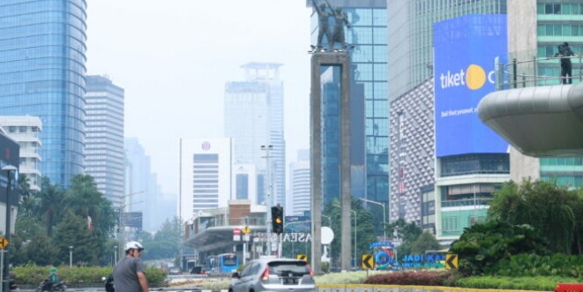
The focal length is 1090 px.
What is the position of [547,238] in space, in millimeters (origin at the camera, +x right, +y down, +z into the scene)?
(10725, 3883, 45868)

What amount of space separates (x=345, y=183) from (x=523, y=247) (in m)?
19.7

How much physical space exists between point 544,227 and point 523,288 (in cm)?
1328

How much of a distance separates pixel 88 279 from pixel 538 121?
44220 millimetres

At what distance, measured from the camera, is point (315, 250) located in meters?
58.7

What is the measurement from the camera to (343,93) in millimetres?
59424

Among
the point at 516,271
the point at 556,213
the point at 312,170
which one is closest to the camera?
the point at 516,271

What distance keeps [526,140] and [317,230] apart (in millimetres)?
19325

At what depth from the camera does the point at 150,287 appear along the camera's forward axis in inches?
2626

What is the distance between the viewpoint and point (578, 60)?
40822 mm

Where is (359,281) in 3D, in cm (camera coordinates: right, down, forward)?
(297, 594, 4783)

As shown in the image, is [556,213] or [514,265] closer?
[514,265]

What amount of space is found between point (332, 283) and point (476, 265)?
38.4 ft

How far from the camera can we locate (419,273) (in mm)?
41743

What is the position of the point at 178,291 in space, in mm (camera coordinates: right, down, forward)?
(-5703, 7352, 55270)

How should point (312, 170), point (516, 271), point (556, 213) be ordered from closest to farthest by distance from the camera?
point (516, 271) < point (556, 213) < point (312, 170)

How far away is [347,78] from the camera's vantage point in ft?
198

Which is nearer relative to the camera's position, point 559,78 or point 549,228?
point 559,78

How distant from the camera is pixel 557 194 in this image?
1833 inches

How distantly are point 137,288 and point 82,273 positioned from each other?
198 ft

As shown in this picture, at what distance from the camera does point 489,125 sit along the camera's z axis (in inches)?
1608

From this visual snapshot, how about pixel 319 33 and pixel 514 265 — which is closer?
pixel 514 265

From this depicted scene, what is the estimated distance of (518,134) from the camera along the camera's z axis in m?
40.0
